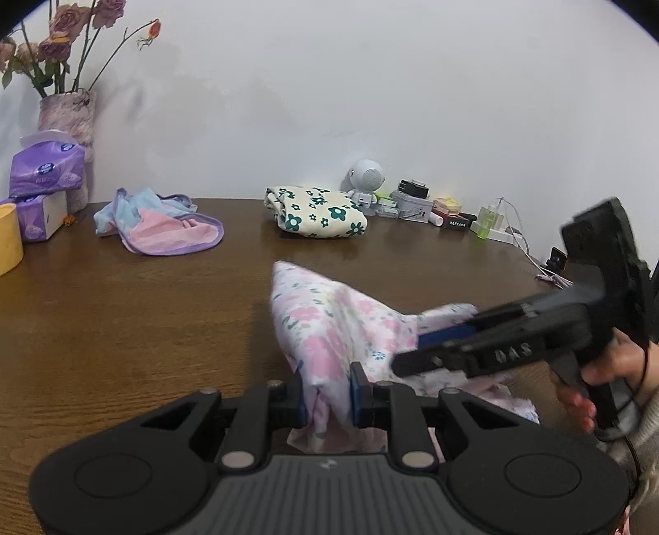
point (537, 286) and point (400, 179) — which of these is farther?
point (400, 179)

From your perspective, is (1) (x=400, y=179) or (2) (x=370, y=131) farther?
(1) (x=400, y=179)

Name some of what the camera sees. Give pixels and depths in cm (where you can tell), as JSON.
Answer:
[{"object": "brown wooden table", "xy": [124, 329], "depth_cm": 22.2}, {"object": "flower vase", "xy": [66, 124]}]

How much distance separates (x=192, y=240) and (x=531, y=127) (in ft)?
3.89

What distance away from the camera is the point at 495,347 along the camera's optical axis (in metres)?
0.15

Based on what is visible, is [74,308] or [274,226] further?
[274,226]

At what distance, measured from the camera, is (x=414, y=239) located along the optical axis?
613 mm

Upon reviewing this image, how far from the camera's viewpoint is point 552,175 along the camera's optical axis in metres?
1.01

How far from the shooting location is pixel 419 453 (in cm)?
6.1

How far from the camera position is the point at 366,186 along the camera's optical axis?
0.69 meters

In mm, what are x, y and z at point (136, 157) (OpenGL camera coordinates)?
(-406, 296, -501)

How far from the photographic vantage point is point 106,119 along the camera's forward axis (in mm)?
422

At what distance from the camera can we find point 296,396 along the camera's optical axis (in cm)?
10.6

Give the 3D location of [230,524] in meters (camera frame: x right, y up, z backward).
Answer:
(-0.017, -0.038, -0.039)

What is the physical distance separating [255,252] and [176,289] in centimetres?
13.9

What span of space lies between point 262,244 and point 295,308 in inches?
11.52

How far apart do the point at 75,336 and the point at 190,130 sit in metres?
0.51

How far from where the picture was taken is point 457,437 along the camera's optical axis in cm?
7.2
